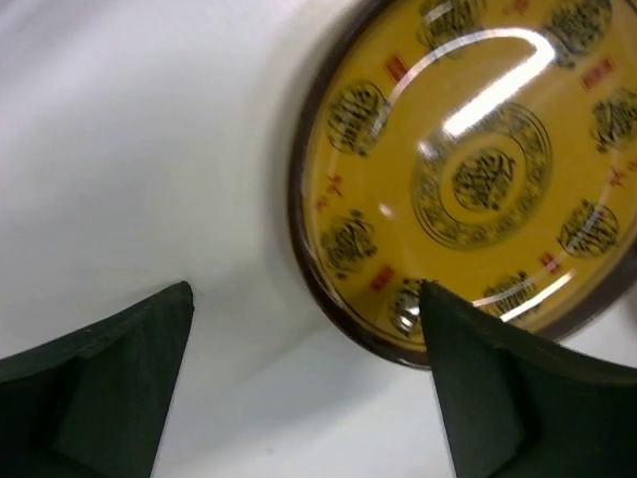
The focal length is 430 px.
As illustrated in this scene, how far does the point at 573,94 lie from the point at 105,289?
0.18 metres

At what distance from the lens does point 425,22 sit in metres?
0.12

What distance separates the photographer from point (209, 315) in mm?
158

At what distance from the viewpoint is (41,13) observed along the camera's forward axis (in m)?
0.11

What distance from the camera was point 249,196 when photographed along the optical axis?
0.469 feet

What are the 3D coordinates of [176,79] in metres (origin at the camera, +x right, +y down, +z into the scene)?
(-0.042, -0.047, 0.125)

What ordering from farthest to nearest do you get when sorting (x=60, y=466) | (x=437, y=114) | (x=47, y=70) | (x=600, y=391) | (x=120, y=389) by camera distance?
1. (x=437, y=114)
2. (x=47, y=70)
3. (x=120, y=389)
4. (x=60, y=466)
5. (x=600, y=391)

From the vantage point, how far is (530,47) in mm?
136

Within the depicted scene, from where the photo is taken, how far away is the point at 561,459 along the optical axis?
0.202 feet

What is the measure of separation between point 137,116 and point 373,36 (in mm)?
74

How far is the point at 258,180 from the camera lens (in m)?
0.14

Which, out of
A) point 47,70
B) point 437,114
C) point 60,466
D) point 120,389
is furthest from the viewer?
point 437,114

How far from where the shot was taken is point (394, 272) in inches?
6.29

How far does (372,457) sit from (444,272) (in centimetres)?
10.3

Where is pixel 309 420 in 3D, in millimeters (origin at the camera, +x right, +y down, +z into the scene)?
(-4, 80, 186)

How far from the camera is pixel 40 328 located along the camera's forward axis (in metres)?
0.15

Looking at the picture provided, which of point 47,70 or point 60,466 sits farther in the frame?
point 47,70

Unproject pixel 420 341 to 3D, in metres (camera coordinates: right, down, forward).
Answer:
(0.040, 0.041, 0.167)

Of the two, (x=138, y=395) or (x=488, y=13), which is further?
(x=488, y=13)

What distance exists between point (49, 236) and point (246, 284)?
0.216 ft

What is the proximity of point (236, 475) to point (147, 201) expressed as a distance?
133 mm

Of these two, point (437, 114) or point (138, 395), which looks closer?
point (138, 395)

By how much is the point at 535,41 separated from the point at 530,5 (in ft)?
0.04
